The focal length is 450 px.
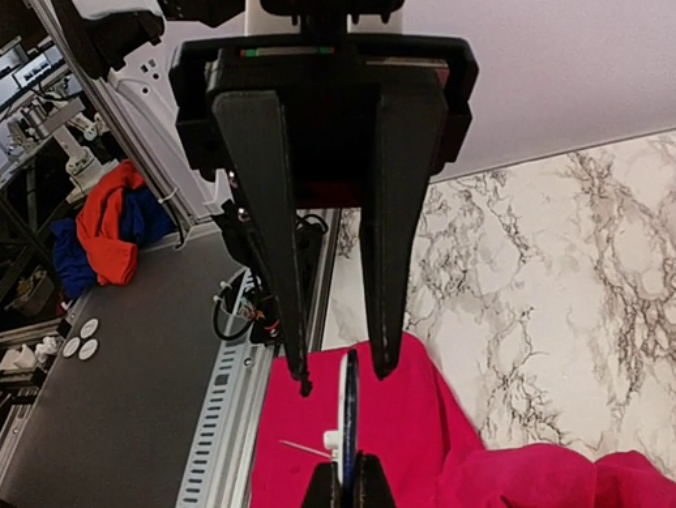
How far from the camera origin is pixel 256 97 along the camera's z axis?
12.0cm

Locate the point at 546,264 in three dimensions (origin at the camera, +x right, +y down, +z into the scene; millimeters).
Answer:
(221, 11, 443)

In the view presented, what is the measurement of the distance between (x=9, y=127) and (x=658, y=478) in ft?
12.79

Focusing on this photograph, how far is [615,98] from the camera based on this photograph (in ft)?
1.86

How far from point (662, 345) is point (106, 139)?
1352 mm

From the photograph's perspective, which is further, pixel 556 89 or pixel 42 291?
pixel 42 291

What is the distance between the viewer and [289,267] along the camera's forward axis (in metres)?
0.12

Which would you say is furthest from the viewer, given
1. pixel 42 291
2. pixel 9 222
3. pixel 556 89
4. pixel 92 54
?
pixel 9 222

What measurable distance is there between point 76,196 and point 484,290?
1192mm

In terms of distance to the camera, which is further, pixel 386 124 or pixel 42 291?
pixel 42 291

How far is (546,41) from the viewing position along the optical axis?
1.737ft

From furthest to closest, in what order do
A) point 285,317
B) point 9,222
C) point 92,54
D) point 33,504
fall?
point 9,222
point 33,504
point 92,54
point 285,317

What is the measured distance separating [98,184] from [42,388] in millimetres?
411

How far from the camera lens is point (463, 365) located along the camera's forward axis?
399mm

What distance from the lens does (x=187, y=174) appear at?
725 millimetres

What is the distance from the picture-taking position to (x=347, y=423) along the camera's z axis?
9.0 centimetres

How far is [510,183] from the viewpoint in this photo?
0.56m

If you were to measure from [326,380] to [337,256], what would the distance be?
19.0 cm

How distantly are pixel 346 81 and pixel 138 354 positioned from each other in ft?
1.89

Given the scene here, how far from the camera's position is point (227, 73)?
0.404ft

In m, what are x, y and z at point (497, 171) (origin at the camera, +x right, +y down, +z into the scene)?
(0.221, -0.113, 0.589)

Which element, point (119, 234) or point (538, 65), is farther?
point (119, 234)

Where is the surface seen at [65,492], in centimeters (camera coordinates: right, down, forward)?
(-34.3, 30.3, 44.2)
